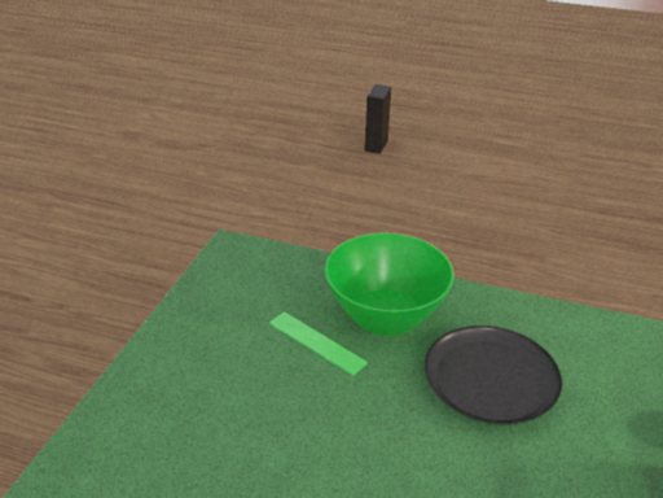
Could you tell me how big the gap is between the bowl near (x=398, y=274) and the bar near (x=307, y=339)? 0.045 m
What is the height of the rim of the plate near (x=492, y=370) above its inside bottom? 0.016 m
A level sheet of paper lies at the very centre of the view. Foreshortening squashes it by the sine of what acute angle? 36 degrees
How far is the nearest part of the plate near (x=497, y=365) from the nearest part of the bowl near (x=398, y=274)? 0.035 m
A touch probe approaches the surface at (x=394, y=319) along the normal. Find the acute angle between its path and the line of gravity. 66 degrees
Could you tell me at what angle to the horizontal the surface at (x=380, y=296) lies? 1 degree
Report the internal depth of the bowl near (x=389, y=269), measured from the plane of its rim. 0.083 m
